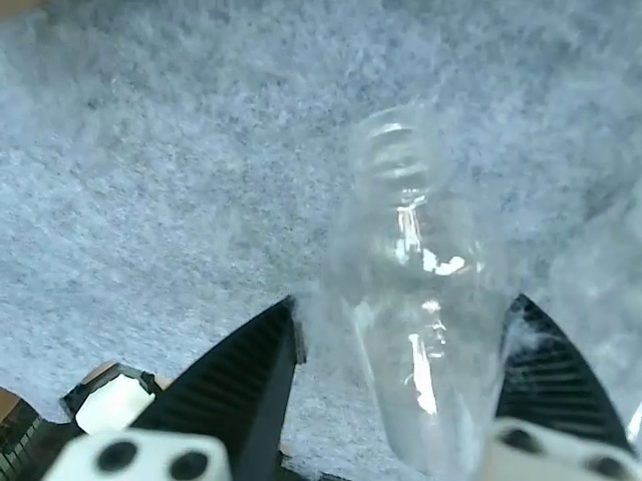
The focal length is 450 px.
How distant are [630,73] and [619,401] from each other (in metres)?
0.122

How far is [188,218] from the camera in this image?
14.9cm

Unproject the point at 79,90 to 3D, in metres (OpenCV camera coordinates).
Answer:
(-0.067, -0.041, 0.126)

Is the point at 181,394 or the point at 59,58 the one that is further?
the point at 59,58

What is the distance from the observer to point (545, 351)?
9.7cm

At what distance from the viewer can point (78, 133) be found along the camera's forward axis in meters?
0.136

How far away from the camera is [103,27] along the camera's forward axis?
112 millimetres

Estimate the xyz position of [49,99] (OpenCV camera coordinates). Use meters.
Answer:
(-0.078, -0.040, 0.130)

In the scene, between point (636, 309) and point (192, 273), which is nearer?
point (636, 309)

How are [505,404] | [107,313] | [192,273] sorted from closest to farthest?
[505,404] → [192,273] → [107,313]

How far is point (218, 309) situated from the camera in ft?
0.585

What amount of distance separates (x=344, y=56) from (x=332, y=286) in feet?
0.247

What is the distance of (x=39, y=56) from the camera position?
0.122 metres

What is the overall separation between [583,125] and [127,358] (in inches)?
8.32

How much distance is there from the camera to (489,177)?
0.116 m

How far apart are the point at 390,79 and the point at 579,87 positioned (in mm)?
40

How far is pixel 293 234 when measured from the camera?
14.4 centimetres
